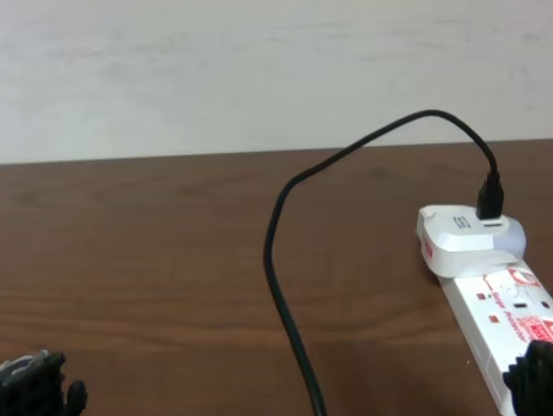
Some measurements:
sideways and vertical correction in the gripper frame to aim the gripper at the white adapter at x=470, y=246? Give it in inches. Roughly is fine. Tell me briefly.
It's 5 inches to the right and 3 inches down.

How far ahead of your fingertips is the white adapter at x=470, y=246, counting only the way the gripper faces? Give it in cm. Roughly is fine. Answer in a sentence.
The approach depth from the fingertips to the white adapter at x=470, y=246 is about 22 centimeters.

